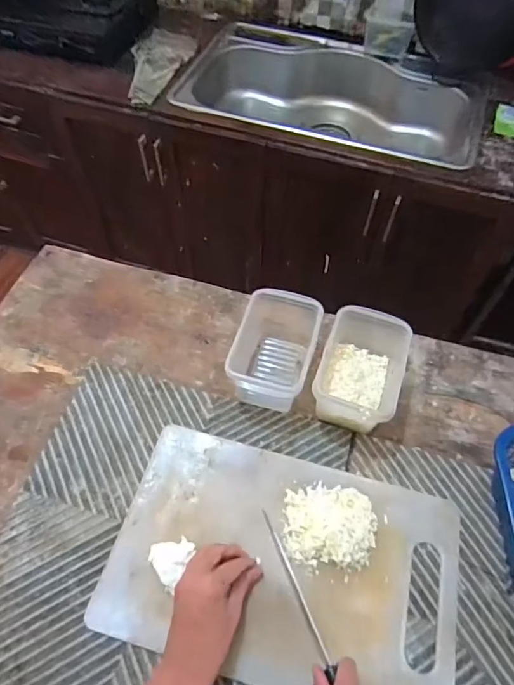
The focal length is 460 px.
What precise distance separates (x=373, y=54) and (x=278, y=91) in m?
0.317

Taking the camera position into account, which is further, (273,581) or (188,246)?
(188,246)

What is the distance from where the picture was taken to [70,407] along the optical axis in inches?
25.98

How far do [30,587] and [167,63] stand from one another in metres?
1.379

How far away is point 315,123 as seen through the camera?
1.450 meters

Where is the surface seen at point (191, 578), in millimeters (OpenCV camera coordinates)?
(-67, 240, 469)

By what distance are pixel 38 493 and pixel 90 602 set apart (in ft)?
0.503

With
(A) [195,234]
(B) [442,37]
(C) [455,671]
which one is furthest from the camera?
(A) [195,234]

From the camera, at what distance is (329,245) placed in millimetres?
1439

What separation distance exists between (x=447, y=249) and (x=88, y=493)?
1071 mm

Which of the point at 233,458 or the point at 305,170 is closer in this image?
the point at 233,458

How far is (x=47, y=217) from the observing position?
1798mm

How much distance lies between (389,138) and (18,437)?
1.451 m

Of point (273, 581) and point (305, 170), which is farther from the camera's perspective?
point (305, 170)

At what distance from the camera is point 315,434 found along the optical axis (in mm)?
636

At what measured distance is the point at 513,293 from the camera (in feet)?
4.536

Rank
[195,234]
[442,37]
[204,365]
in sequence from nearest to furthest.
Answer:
[204,365] < [442,37] < [195,234]

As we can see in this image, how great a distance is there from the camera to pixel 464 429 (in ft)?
2.135

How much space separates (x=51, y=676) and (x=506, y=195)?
47.82 inches

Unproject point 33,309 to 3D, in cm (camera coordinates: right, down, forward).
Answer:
(-36.7, -5.4, 75.7)

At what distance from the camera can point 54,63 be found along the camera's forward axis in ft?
4.553

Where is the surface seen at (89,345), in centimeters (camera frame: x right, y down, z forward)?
(-26.1, 0.5, 71.7)

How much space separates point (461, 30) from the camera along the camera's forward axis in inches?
48.37
